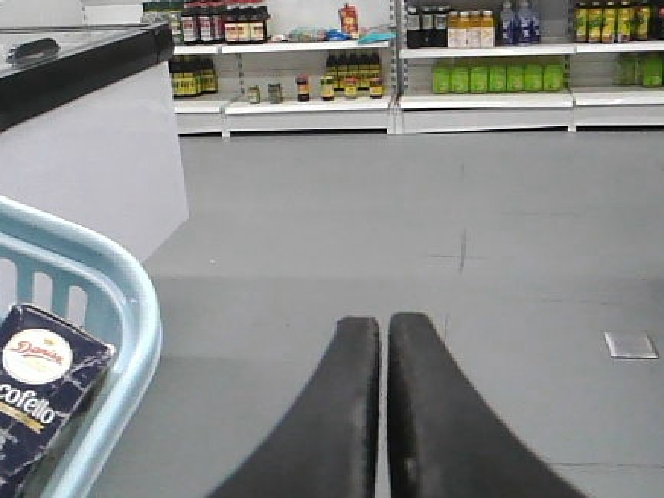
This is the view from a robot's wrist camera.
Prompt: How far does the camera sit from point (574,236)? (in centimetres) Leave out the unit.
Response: 249.5

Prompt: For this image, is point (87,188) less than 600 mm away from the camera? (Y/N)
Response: N

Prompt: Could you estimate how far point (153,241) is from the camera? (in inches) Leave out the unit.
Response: 70.9

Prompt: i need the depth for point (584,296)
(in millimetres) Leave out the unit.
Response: 2115

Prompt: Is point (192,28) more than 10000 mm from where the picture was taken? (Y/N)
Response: N

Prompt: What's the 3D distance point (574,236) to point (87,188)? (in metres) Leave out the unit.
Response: 1.633

